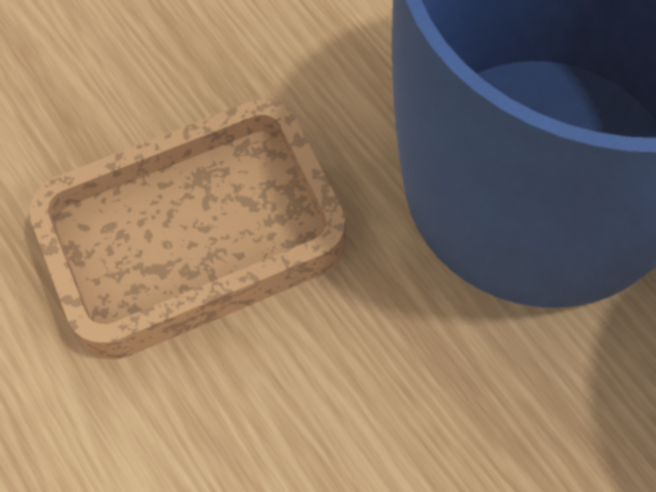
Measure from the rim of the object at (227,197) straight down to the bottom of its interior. 0.3 inches
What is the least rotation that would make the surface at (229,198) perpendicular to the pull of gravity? 0°
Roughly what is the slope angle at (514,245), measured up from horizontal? 86°
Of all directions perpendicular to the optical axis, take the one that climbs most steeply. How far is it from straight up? 66°
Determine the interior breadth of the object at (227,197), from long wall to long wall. 1.5 inches
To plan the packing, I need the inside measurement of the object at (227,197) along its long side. 2.4 inches
